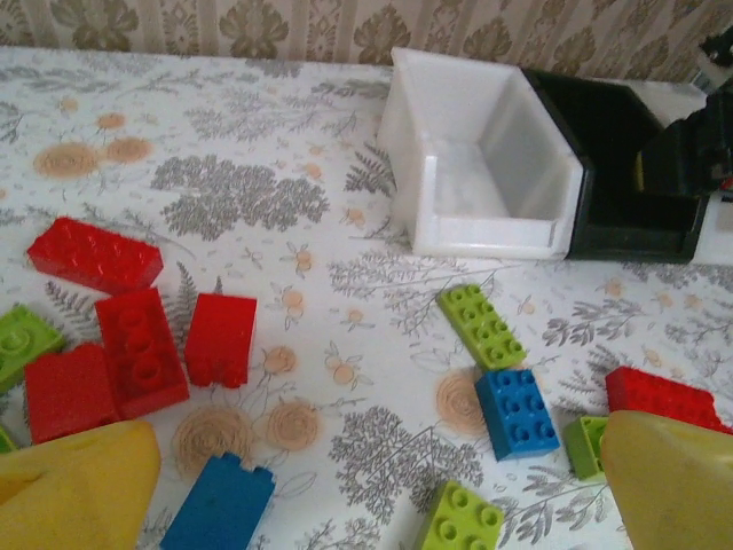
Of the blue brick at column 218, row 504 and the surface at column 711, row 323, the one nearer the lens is the blue brick at column 218, row 504.
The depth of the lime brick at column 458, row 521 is 21.3cm.
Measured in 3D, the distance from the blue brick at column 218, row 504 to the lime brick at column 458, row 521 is 11.2cm.
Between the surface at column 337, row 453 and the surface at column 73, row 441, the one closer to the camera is the surface at column 73, row 441.
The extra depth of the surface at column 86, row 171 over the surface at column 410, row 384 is 4.6cm.
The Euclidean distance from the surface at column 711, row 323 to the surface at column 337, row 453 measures 33.2cm.
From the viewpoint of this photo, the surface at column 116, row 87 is 38.5cm away.
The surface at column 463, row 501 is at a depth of 21.8cm.
